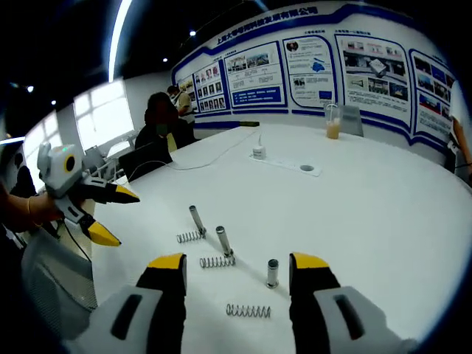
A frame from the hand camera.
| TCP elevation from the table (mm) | 89 |
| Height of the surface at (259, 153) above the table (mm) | 24 |
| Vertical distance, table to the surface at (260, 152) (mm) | 30 |
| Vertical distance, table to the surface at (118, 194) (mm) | 108 |
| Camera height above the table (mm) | 205 |
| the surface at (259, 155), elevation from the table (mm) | 17 |
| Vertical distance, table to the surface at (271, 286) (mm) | 0 |
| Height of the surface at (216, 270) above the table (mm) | 0 |
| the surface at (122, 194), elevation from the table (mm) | 105 |
